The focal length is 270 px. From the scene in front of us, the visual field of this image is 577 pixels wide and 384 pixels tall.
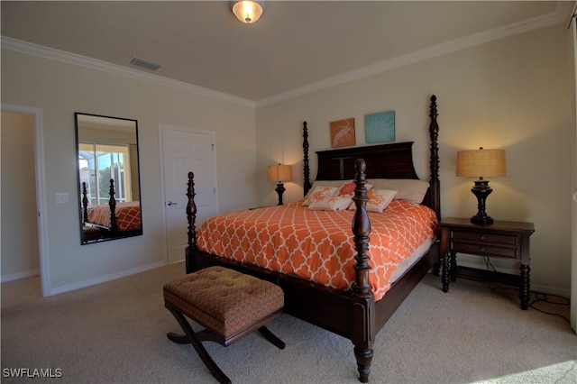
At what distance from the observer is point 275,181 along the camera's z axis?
4785mm

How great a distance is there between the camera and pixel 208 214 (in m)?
4.57

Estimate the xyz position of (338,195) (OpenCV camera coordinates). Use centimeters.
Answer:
(63, 4, 344)

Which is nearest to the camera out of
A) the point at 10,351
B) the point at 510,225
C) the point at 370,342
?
the point at 370,342

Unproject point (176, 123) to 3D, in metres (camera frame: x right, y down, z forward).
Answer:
(-1.70, -1.03, 4.15)

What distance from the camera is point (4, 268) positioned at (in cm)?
362

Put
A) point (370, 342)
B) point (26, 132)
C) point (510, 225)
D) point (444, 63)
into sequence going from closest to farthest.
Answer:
point (370, 342) → point (510, 225) → point (444, 63) → point (26, 132)

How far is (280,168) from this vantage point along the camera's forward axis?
14.9 ft

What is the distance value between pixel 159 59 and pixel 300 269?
304cm

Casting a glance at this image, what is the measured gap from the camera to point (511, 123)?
9.41 feet

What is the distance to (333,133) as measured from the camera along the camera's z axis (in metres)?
4.21

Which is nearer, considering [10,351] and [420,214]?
[10,351]

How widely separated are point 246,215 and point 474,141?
2.67 meters

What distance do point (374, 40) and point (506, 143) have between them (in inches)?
70.4

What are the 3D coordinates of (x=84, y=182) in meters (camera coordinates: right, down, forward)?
(-2.48, -0.12, 3.34)

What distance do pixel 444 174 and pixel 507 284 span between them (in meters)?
1.31

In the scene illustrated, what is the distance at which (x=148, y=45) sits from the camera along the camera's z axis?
2.99 meters

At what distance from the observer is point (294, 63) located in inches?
140

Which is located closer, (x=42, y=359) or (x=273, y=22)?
(x=42, y=359)

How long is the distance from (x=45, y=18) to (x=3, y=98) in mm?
995

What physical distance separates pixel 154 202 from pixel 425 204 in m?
3.63

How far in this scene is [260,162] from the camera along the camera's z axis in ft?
17.4

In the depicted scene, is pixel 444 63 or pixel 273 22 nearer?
pixel 273 22
